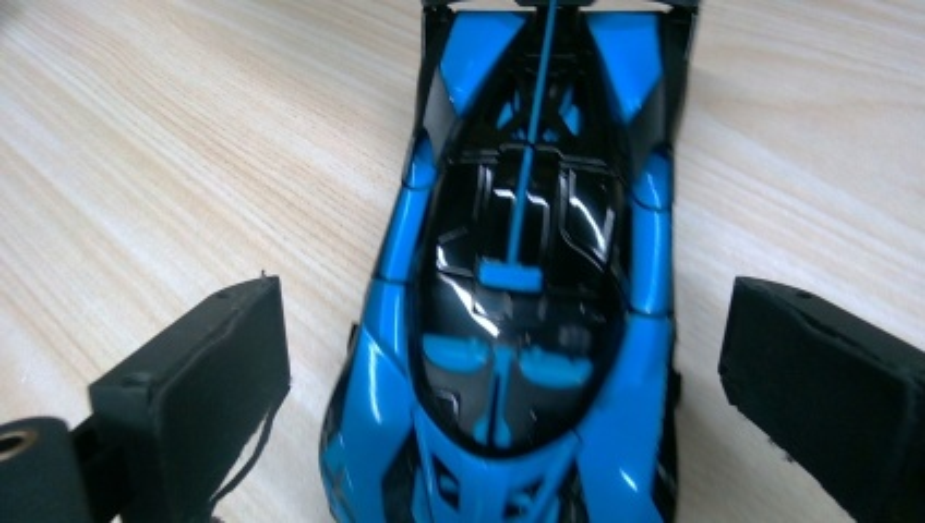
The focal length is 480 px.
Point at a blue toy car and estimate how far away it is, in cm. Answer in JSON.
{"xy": [498, 421], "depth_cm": 7.6}
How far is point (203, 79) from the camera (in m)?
0.173
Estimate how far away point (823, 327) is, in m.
0.068
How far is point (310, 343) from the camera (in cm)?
12.7
